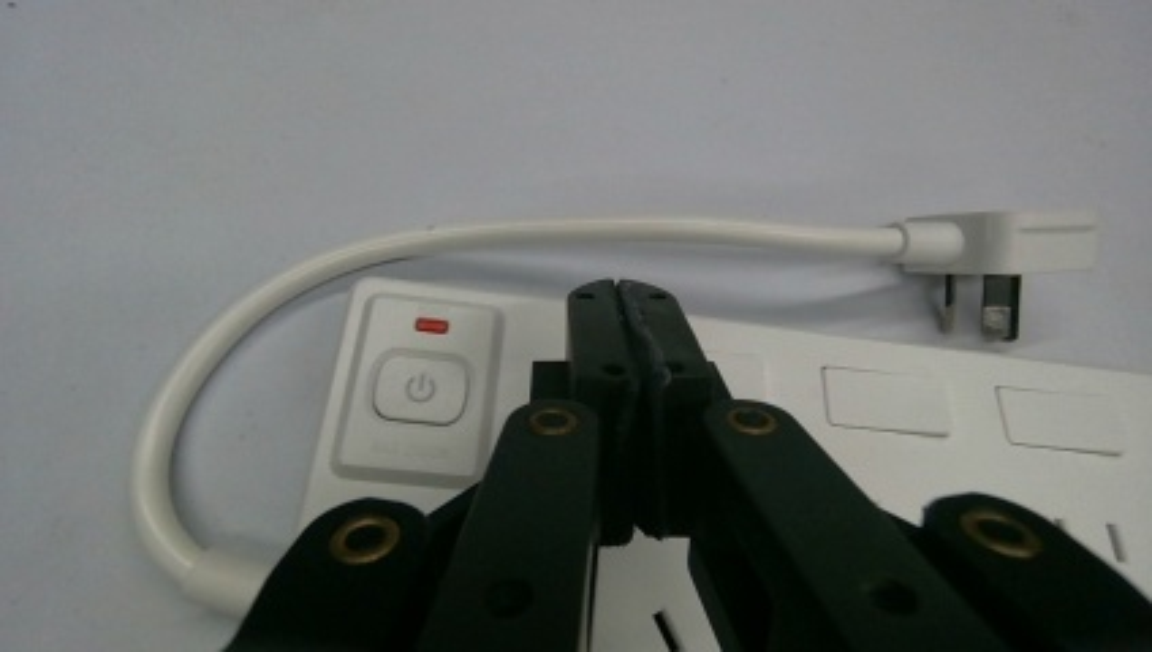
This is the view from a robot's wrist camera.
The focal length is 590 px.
If the power strip and the power button at (x=422, y=384) are sorted by x with reverse=False, which ends up last, the power button at (x=422, y=384) or the power strip?
The power strip.
If the image were rotated by 180 degrees, would the power button at (x=422, y=384) lie to the right or left of the plug?
Right.
If someone looks at this photo as it is, which side, right or left, should they search for the power strip?
Right.
If the plug were nudged away from the picture's centre line, which way would it travel, right or left?
Right.
